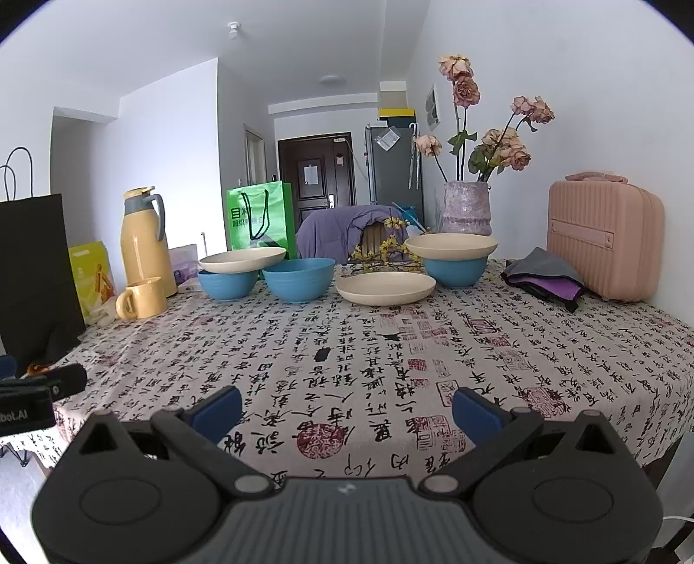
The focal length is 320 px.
**Question:** Between point (x=597, y=153) and point (x=391, y=85), which is at greater depth?
[A] point (x=391, y=85)
[B] point (x=597, y=153)
**Answer:** A

**Question:** distance camera point (x=317, y=133)
[A] 171.4 cm
[B] 278.0 cm
[C] 450.8 cm
**Answer:** C

**Question:** Tell me the distance from the viewpoint to point (x=261, y=101).
[A] 382.4 cm
[B] 105.1 cm
[C] 55.1 cm
[D] 200.4 cm
**Answer:** A

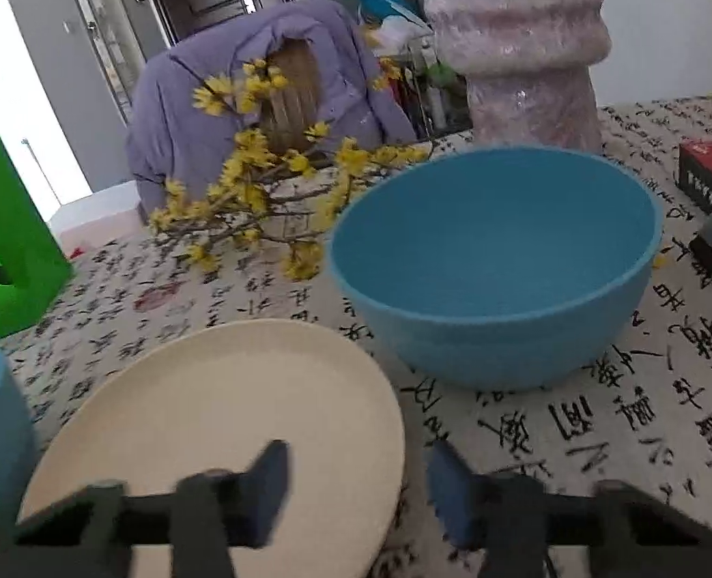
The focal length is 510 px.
**Question:** Between point (x=646, y=525) and point (x=283, y=66), which is at greater depth?
[A] point (x=646, y=525)
[B] point (x=283, y=66)
**Answer:** B

**Question:** distance camera point (x=441, y=370)
[A] 11.7 cm
[B] 31.7 cm
[C] 7.1 cm
[D] 19.3 cm
**Answer:** D

**Question:** Tell me the distance from the viewpoint to point (x=173, y=110).
[A] 244.9 cm
[B] 95.7 cm
[C] 153.1 cm
**Answer:** B

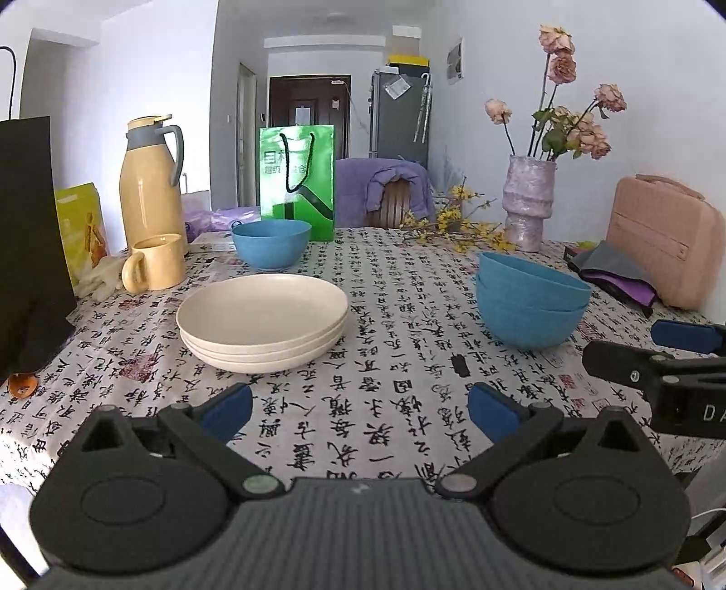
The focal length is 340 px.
**Question:** Between point (x=625, y=442) and point (x=111, y=276), which is at greater depth?
[A] point (x=625, y=442)
[B] point (x=111, y=276)
**Answer:** B

**Question:** distance camera point (x=175, y=113)
[A] 82.9 cm
[B] 138.1 cm
[C] 383.7 cm
[D] 230.2 cm
**Answer:** D

**Question:** Tell me the distance from the viewpoint to point (x=552, y=398).
[A] 28.7 cm
[B] 7.2 cm
[C] 57.4 cm
[D] 14.3 cm
**Answer:** A

